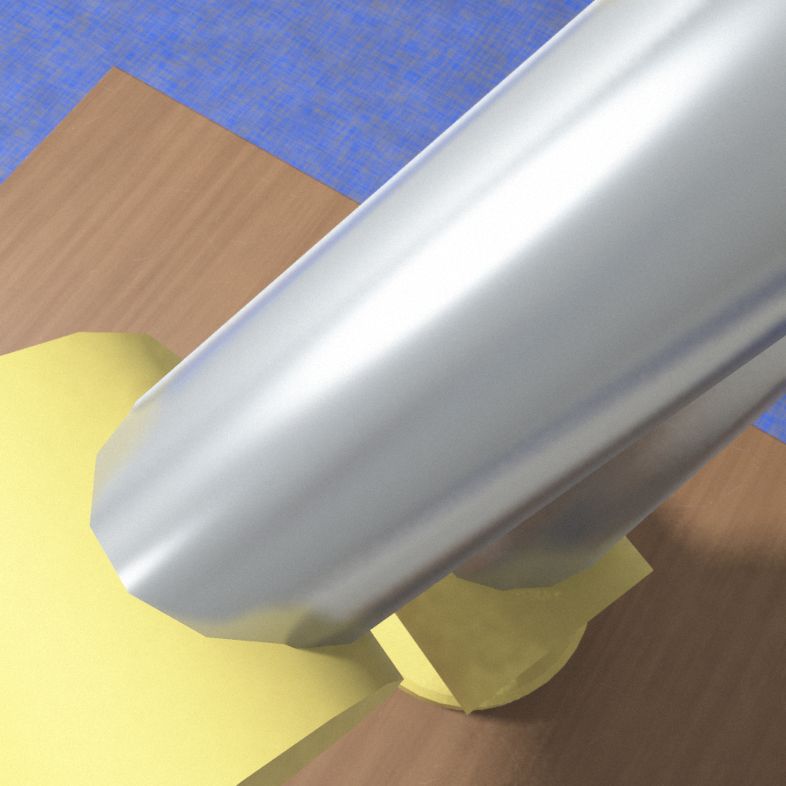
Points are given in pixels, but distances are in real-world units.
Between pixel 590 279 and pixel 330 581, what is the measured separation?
0.074 m

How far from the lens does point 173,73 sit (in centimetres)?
138.3

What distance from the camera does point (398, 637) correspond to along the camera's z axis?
45.0 cm

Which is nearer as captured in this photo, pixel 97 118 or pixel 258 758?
pixel 258 758

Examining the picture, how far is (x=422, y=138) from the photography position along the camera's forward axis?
133.8 cm

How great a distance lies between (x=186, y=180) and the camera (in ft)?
1.931

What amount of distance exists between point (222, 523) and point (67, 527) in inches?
1.37

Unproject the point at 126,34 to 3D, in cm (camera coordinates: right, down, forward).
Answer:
(-40.3, -54.4, 141.1)

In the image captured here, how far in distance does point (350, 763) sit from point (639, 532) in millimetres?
193

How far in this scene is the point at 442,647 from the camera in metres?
0.352

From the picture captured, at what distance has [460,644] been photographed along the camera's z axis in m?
0.346

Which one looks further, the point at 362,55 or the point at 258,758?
the point at 362,55

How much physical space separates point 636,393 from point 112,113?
1.743 feet

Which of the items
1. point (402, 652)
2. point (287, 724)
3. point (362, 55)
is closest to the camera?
point (287, 724)

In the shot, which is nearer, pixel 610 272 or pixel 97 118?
pixel 610 272

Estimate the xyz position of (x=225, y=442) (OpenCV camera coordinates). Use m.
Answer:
(-0.031, 0.009, 0.174)

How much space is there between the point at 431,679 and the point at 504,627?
0.121 meters

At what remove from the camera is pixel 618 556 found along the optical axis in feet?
1.145

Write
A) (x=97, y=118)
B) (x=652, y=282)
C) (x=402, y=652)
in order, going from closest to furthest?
(x=652, y=282) < (x=402, y=652) < (x=97, y=118)

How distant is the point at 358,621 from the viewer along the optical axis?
19.0 centimetres

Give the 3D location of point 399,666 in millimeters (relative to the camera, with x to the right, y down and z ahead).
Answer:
(3, 131, 445)

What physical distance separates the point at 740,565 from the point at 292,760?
359 millimetres

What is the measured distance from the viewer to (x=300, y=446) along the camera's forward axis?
0.168 m
